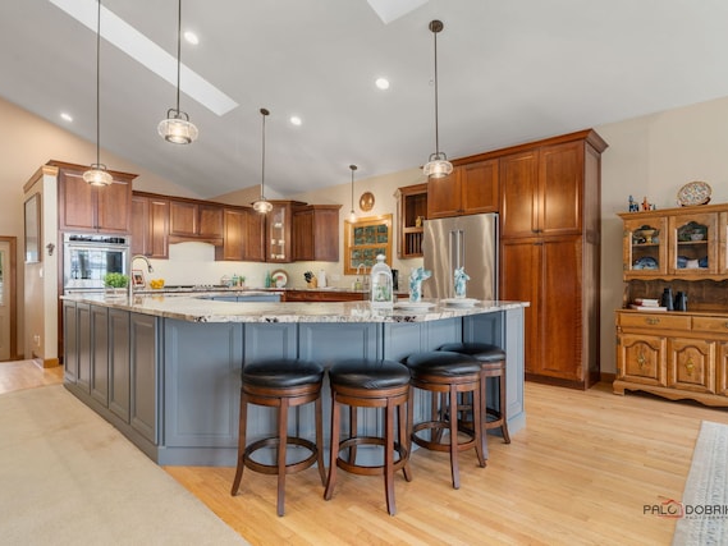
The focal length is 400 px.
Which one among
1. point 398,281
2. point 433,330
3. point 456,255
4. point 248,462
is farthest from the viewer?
point 398,281

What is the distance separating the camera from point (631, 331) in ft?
12.9

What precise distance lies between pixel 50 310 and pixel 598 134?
6.75 meters

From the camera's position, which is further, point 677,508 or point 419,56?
point 419,56

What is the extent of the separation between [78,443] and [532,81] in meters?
4.81

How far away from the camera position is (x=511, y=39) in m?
3.46

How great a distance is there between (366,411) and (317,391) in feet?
1.56

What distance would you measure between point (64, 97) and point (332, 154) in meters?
3.89

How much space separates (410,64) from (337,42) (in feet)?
2.38

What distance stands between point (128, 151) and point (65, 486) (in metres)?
6.30

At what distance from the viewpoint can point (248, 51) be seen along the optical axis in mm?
4163

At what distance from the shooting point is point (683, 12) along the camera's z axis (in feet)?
10.1

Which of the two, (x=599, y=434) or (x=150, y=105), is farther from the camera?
(x=150, y=105)

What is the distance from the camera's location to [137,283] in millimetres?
5673

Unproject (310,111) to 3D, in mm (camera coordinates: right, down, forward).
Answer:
(-672, -2003, 5016)

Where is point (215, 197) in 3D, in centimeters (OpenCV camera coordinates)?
(-307, -156, 829)

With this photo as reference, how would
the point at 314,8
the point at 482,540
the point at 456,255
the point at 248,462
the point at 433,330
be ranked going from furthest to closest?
the point at 456,255 → the point at 314,8 → the point at 433,330 → the point at 248,462 → the point at 482,540

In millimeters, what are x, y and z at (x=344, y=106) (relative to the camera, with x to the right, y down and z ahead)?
(-230, -1961, 4766)

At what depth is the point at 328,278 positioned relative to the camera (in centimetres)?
718

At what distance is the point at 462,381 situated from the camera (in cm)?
225

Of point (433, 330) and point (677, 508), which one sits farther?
point (433, 330)

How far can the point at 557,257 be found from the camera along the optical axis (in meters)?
4.23

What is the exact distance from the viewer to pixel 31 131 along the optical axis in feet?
20.7
